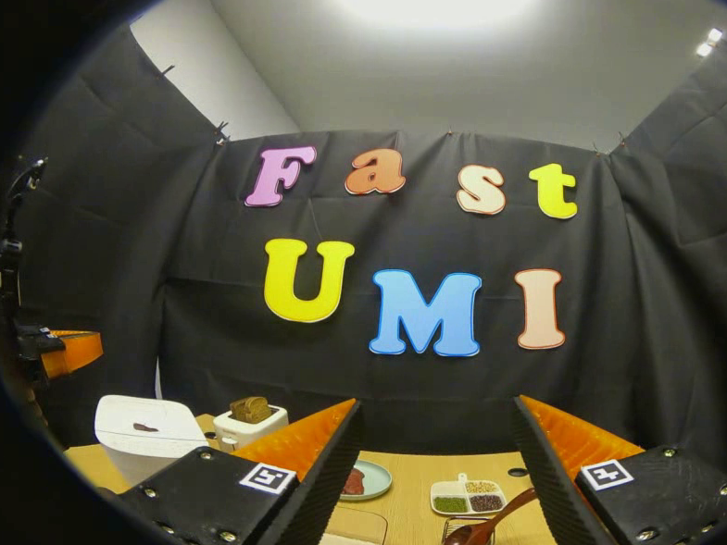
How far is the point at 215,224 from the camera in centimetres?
113.7

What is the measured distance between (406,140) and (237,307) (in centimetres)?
101.8

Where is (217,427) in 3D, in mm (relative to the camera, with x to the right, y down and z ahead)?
(-369, 391, 541)

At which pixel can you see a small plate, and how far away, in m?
(372, 480), 0.556 m

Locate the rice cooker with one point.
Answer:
(146, 434)

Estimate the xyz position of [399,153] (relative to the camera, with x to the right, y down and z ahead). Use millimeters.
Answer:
(126, -562, 1143)

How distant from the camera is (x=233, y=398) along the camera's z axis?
94.8cm

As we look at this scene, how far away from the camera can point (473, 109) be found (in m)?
1.868

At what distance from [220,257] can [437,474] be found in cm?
109.9

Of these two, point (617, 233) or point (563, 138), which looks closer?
point (617, 233)

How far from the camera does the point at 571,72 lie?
1158 millimetres

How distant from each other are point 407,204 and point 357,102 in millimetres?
1724

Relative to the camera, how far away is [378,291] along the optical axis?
99.1 centimetres

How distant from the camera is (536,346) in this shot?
32.19 inches

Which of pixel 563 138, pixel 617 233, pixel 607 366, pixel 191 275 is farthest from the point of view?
pixel 563 138

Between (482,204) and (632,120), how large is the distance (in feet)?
5.946

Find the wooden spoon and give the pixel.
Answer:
(500, 514)

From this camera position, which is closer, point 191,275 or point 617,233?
point 617,233

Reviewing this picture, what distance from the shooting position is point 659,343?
1.789ft

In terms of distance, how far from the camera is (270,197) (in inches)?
45.11
